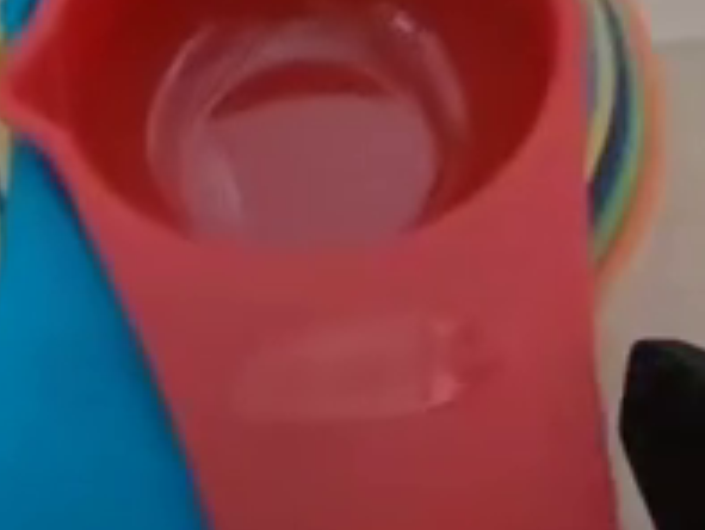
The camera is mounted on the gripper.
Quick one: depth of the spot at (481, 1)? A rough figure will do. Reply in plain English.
That's 6 inches.

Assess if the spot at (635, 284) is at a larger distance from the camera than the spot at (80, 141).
yes

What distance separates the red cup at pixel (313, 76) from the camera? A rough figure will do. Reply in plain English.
It's 6 inches away.

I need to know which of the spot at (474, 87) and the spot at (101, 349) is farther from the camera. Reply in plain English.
The spot at (474, 87) sits farther back.

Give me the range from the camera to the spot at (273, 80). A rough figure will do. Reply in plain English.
It's about 6 inches away.

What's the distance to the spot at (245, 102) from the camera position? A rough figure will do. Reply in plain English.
About 6 inches.

